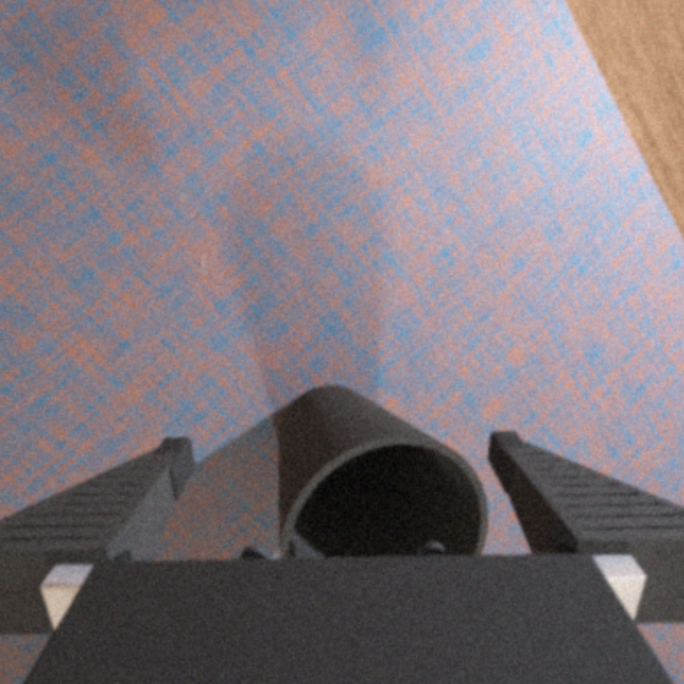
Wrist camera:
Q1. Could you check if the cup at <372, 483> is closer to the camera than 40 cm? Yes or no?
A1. yes

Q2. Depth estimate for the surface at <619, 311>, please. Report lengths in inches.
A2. 11.2

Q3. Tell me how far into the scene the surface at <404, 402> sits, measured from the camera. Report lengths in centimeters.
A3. 26.0

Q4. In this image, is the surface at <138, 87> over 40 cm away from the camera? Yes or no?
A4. no

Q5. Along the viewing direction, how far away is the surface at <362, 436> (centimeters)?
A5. 15.9

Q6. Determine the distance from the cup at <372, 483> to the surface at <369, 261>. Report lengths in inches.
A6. 4.5

